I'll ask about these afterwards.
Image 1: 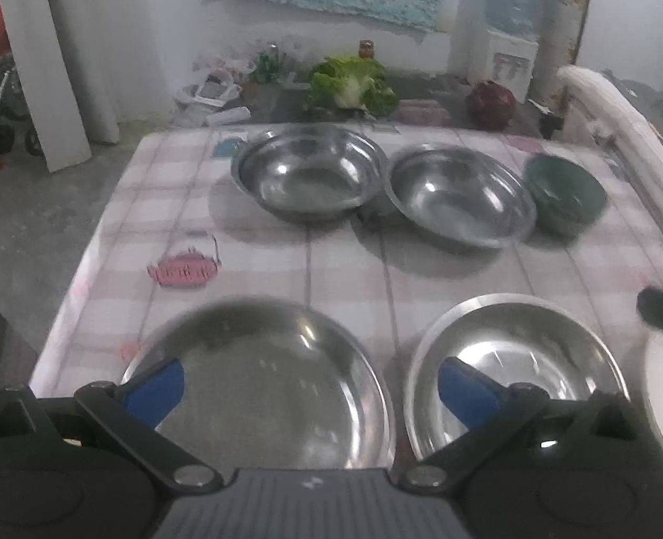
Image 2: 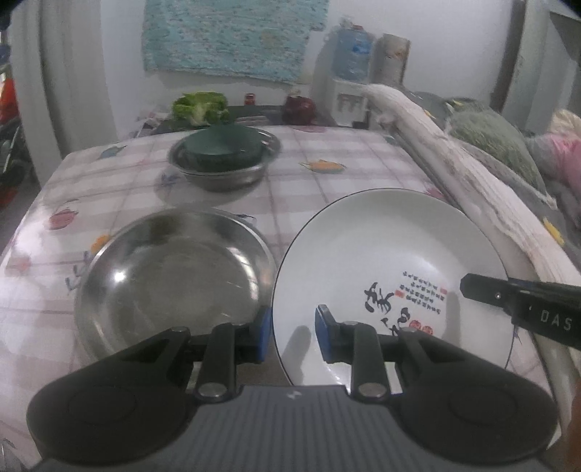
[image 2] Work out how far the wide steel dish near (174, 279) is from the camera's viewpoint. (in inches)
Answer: approx. 10 inches
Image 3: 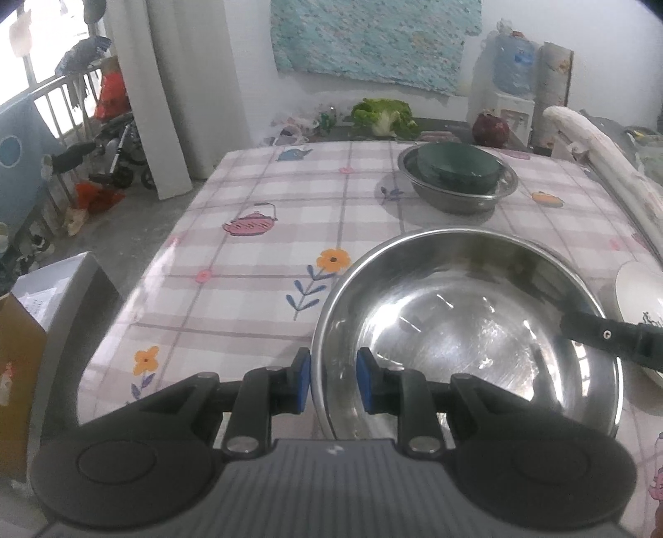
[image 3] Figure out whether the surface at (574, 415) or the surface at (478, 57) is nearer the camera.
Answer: the surface at (574, 415)
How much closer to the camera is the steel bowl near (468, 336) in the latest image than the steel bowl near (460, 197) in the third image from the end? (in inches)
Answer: 9 inches
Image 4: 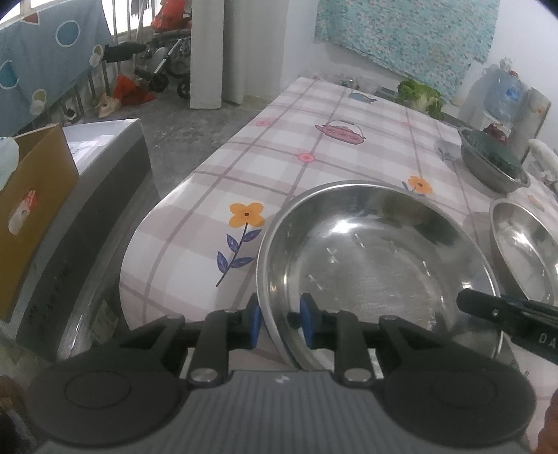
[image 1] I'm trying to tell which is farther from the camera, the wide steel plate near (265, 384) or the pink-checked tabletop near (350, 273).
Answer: the pink-checked tabletop
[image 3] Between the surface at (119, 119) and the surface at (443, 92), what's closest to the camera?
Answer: the surface at (119, 119)
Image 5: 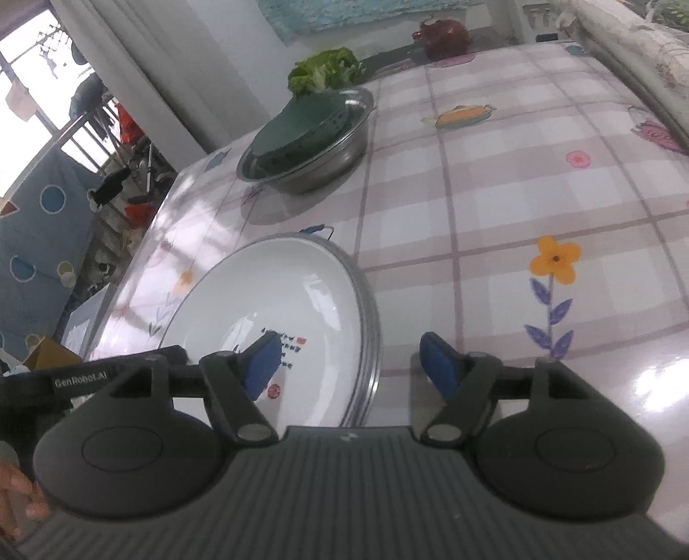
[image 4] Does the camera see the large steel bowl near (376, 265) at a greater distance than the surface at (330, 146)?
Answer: no
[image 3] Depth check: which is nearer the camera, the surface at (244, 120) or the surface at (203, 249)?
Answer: the surface at (203, 249)
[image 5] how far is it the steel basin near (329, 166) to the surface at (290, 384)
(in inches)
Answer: approx. 8 inches
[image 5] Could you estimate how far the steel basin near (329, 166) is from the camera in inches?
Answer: approx. 11 inches
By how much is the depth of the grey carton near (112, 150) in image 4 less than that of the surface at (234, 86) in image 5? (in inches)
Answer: 40 inches
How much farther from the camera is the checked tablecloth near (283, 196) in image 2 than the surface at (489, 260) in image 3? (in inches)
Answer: 7 inches
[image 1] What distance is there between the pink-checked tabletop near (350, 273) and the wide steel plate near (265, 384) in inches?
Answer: approx. 5 inches
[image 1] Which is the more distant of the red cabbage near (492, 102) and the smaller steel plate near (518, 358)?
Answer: the red cabbage
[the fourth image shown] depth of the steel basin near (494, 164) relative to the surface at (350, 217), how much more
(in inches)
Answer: approx. 3 inches
